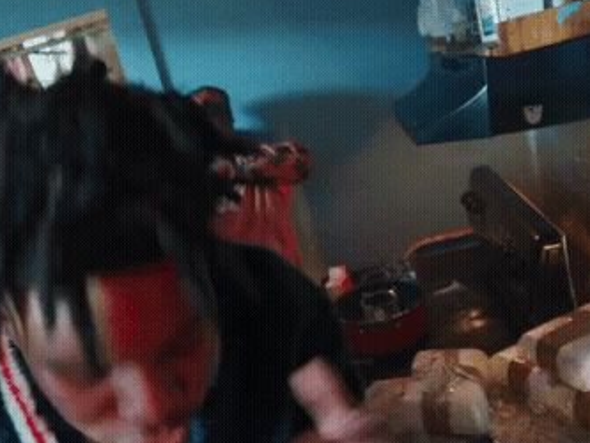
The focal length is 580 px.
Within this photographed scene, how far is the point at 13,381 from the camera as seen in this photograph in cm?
45

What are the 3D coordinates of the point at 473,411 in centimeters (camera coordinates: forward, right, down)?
(84, 25, 27)

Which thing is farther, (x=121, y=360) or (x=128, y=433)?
(x=128, y=433)

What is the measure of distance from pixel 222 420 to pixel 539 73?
0.71m

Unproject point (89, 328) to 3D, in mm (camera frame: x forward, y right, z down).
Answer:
(340, -123, 64)

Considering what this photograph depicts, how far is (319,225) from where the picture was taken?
2.06m

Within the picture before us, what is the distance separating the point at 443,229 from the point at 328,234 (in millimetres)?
388

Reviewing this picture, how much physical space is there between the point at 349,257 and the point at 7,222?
69.6 inches

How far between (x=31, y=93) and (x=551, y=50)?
784 mm

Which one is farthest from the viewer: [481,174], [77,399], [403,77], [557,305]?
[403,77]

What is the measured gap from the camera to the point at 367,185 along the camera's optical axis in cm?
200

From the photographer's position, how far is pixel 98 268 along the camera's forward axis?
338 mm

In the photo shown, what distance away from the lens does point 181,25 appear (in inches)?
76.5

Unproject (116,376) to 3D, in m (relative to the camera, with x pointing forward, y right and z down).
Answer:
(0.35, -0.11, 0.10)

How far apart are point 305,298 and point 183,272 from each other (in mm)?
206

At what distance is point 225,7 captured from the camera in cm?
190

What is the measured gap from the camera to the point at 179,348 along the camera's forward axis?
1.22 feet

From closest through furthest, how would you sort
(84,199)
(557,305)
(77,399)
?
(84,199), (77,399), (557,305)

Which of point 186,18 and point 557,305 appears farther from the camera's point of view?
point 186,18

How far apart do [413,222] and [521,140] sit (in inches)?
18.6

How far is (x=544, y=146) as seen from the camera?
4.92 ft

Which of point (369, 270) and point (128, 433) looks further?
point (369, 270)

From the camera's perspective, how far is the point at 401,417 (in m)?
0.83
